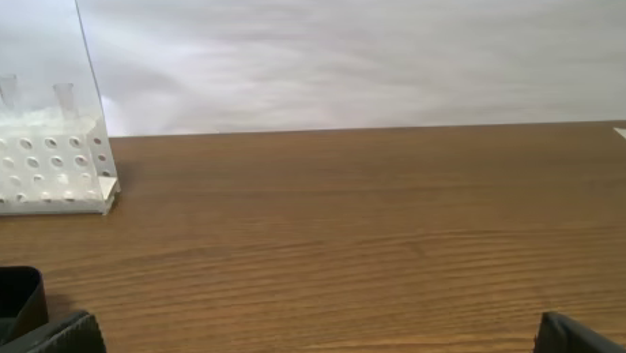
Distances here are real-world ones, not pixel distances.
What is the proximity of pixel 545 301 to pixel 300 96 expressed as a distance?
394 millimetres

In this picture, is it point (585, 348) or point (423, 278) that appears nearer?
point (585, 348)

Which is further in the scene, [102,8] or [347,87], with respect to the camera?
[347,87]

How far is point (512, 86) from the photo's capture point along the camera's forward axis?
0.633 meters

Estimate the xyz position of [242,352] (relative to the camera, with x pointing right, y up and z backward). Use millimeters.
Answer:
(-48, -120, -298)

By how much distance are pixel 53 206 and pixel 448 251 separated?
382 mm

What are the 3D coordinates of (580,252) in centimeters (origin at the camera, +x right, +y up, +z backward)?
(24.3, -6.9, -39.6)

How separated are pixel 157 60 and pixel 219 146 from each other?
5.16 inches

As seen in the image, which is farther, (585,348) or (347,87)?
(347,87)

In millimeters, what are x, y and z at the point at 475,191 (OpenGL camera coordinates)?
(180, -17, -489)

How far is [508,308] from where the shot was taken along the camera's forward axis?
335 millimetres

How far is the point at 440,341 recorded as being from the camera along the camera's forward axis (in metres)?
0.307

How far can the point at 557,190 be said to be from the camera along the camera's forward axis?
0.492 metres

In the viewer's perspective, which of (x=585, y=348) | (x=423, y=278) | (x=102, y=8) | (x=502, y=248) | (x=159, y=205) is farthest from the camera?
(x=102, y=8)

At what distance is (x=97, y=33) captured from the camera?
54.7 centimetres

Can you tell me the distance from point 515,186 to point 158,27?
462 mm

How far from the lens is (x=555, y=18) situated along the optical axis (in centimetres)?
59.0

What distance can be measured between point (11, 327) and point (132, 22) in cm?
39.5

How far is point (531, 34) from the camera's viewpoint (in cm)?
59.7

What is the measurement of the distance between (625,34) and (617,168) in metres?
0.204

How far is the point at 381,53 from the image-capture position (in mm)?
592

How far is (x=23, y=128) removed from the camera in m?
0.407

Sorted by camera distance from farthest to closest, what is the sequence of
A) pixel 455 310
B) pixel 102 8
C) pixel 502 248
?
pixel 102 8
pixel 502 248
pixel 455 310
